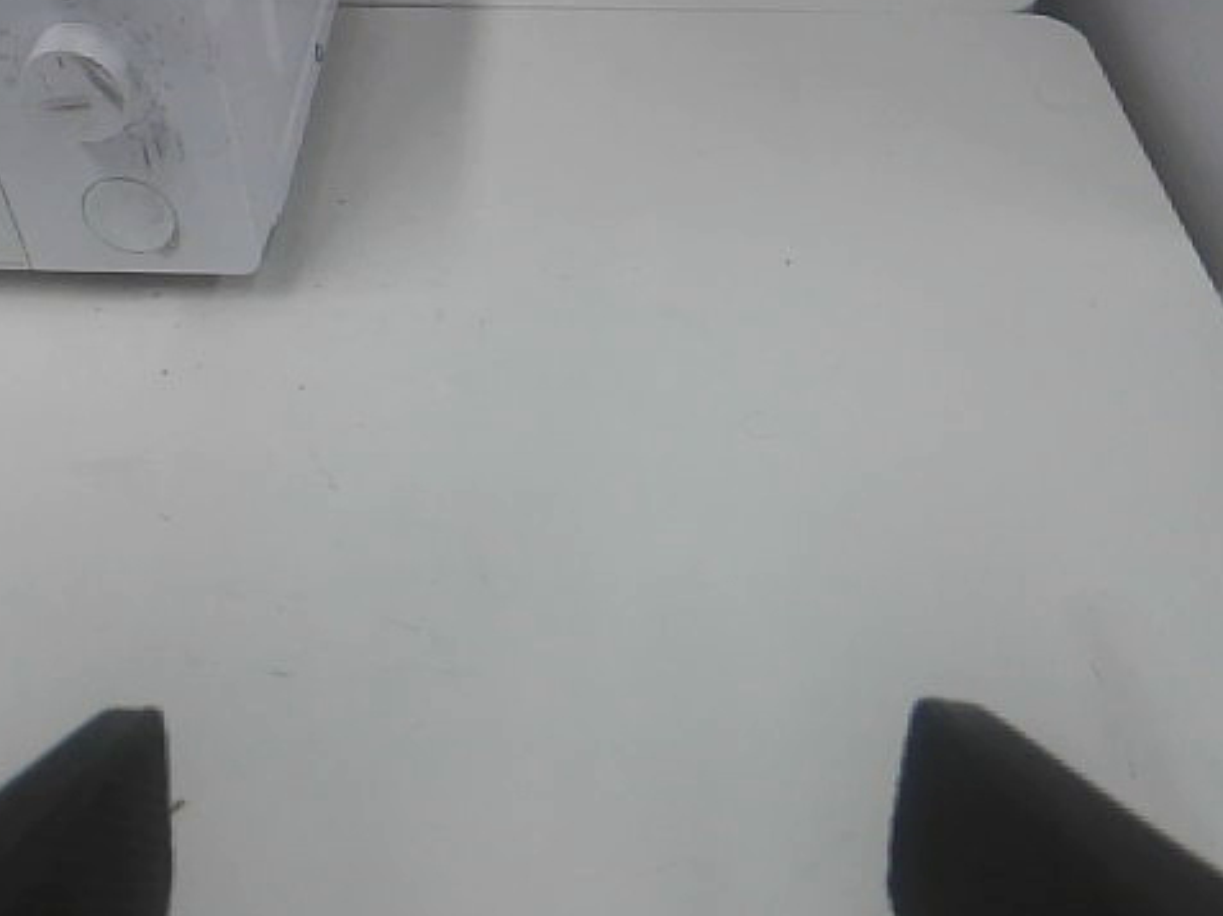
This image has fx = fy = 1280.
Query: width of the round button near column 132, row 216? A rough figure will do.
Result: 35 mm
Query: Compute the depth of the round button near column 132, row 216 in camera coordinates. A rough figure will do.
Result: 503 mm
